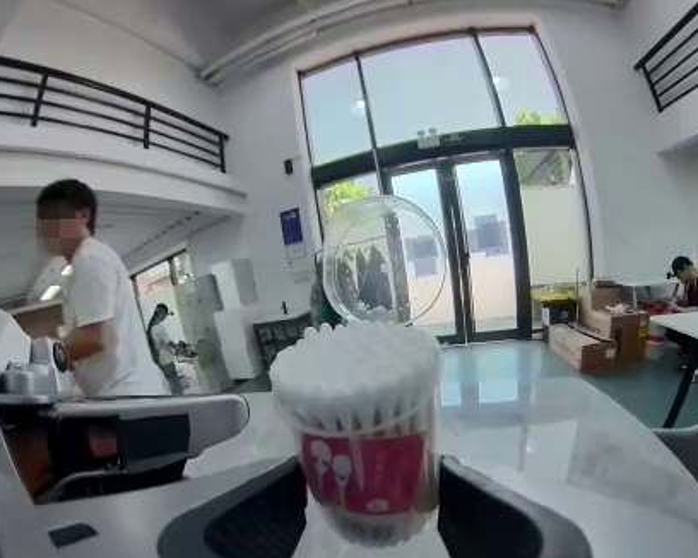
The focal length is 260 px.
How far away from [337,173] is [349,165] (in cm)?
19.2

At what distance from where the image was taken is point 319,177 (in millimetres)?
3532

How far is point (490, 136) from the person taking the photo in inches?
110.65

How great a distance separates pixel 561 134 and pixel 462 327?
2.80 metres

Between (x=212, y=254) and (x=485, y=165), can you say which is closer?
(x=485, y=165)

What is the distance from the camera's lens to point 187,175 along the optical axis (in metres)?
2.74

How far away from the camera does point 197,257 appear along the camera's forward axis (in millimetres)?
4011

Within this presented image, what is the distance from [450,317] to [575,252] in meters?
1.78

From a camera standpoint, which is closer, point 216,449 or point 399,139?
point 216,449

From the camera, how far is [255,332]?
3.35 m

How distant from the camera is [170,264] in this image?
4.58m

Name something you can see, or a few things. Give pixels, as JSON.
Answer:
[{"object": "open cotton swab container", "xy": [354, 392]}]

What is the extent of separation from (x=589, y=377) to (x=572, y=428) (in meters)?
2.05

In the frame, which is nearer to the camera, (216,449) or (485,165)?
(216,449)

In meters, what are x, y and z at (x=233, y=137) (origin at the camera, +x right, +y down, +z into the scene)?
(-1.717, -2.143, 3.652)

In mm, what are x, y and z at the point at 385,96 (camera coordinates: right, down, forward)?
(440, -2482, 3250)

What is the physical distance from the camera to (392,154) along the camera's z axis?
320.1cm

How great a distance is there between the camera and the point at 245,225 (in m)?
3.64
